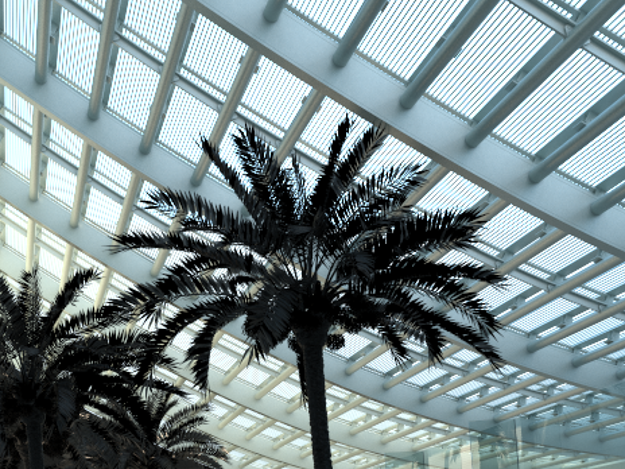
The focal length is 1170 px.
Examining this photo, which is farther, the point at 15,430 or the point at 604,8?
the point at 15,430

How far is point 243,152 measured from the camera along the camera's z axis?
15947mm

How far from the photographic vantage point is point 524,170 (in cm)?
1594

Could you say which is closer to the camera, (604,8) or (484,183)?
(604,8)

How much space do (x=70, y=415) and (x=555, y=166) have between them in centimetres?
810

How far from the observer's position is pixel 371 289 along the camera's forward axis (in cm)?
1463

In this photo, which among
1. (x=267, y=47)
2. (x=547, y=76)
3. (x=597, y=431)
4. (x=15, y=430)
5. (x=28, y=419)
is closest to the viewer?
(x=597, y=431)

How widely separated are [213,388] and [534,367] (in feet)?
42.2

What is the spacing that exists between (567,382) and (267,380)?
1182cm

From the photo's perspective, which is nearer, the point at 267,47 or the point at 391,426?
the point at 267,47

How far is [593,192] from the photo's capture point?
53.5 ft

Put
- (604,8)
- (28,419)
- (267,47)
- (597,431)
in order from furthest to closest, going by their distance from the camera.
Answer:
(28,419)
(267,47)
(604,8)
(597,431)

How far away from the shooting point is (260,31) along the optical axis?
15.5 meters

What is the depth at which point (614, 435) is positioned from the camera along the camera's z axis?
9863 mm

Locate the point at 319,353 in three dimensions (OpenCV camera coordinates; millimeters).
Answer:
(79, 1469, 15101)

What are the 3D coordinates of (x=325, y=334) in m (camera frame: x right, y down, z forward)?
(0.15, 1.24, 15.17)

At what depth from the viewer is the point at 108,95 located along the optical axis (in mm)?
20932

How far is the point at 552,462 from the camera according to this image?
11.0m

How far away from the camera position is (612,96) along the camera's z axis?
14264mm

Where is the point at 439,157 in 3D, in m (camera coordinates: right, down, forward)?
(1.64, -0.96, 15.74)

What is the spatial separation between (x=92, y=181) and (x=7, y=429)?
17.4 feet

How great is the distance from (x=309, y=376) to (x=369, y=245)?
1.80 m

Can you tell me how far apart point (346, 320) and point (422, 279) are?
49.4 inches
